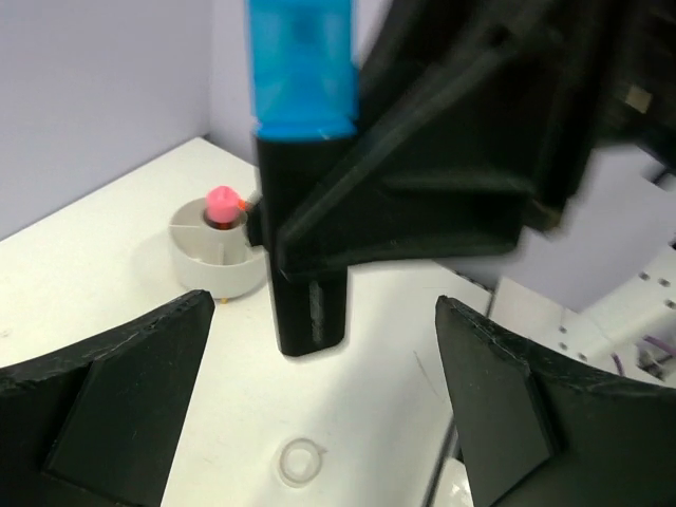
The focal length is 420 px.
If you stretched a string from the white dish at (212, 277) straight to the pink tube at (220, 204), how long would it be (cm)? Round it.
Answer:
The distance is about 10cm.
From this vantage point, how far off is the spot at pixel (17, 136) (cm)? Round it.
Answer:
I'd estimate 56cm.
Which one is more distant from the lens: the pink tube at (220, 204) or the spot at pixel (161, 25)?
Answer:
The spot at pixel (161, 25) is the farther one.
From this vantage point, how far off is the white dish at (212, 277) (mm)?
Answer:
Looks like 581mm.
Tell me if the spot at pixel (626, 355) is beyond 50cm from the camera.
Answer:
Yes
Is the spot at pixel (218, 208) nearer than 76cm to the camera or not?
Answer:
Yes
